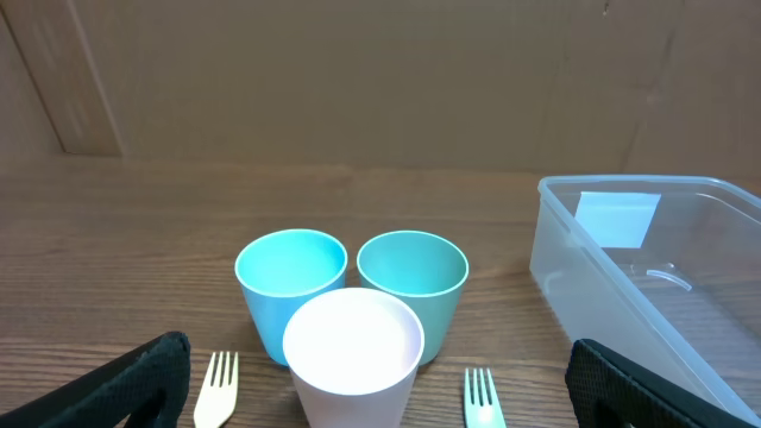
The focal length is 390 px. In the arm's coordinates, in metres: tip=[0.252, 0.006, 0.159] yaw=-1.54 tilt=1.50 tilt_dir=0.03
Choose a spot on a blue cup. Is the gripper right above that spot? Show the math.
Blue cup: pixel (291, 263)
Going straight down, the gripper lands: below the image
Error right in the image ≈ -0.067 m
Error up in the image ≈ 0.177 m
Image right, in the arm's axes = (cos(yaw), sin(yaw)) = (cos(-1.54), sin(-1.54)) = (0.031, -1.000)
Image up, in the arm's axes = (-sin(yaw), cos(yaw)) = (1.000, 0.031)
Move = error right * image right + error up * image up = -0.067 * (0.031, -1.000) + 0.177 * (1.000, 0.031) = (0.175, 0.072) m
New position = tip + move = (0.252, 0.006) + (0.175, 0.072) = (0.427, 0.078) m
Distance to move = sqrt(0.175^2 + 0.072^2) = 0.189 m
Lined up (within 0.02 m)? 0.189 >= 0.02, so no
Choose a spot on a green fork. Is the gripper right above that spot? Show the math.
Green fork: pixel (477, 396)
Going straight down, the gripper lands: below the image
Error right in the image ≈ 0.074 m
Error up in the image ≈ 0.104 m
Image right, in the arm's axes = (cos(yaw), sin(yaw)) = (cos(-1.54), sin(-1.54)) = (0.031, -1.000)
Image up, in the arm's axes = (-sin(yaw), cos(yaw)) = (1.000, 0.031)
Move = error right * image right + error up * image up = 0.074 * (0.031, -1.000) + 0.104 * (1.000, 0.031) = (0.106, -0.071) m
New position = tip + move = (0.252, 0.006) + (0.106, -0.071) = (0.358, -0.065) m
Distance to move = sqrt(0.106^2 + (-0.071)^2) = 0.128 m
Lined up (within 0.02 m)? 0.128 >= 0.02, so no
